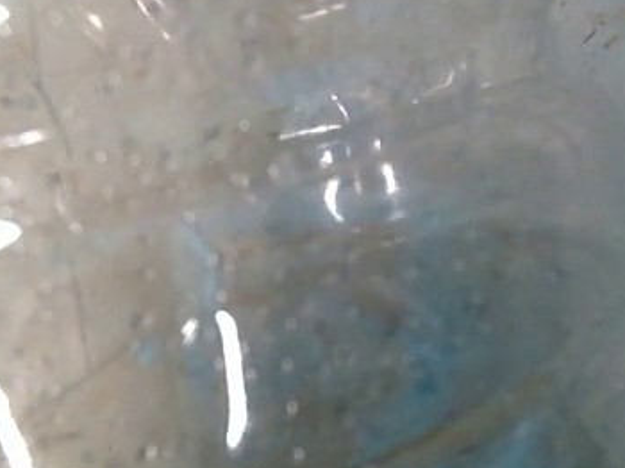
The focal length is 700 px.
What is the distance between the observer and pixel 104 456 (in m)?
0.105

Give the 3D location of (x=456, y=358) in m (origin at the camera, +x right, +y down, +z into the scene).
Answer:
(0.021, 0.018, 0.098)

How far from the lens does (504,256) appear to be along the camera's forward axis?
0.100 m

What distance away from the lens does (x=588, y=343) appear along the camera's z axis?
0.317 ft

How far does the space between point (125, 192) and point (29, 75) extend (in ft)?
0.081

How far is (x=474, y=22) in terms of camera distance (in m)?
0.104

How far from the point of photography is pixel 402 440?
0.098m

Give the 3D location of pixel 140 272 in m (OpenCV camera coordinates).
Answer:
(-0.026, 0.006, 0.107)

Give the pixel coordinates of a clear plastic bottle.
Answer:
(227, 279)

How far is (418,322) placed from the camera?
0.100 m

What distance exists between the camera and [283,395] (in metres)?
0.101

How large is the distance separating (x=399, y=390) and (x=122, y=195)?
51 mm

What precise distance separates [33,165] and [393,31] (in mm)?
59

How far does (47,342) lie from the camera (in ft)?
0.359
